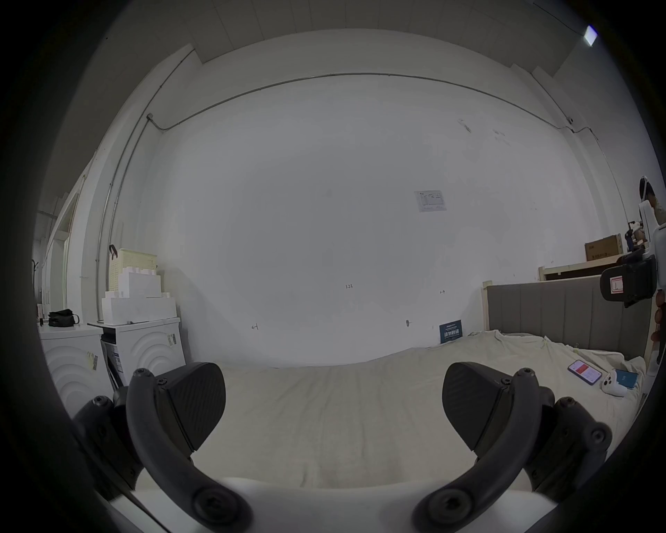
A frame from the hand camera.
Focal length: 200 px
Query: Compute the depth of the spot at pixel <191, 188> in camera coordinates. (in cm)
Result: Maybe 135.1 cm.
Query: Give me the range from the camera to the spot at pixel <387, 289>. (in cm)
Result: Approximately 117.4 cm.
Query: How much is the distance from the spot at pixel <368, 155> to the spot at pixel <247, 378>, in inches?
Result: Approximately 65.2 in.
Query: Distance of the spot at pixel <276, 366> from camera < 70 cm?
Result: No
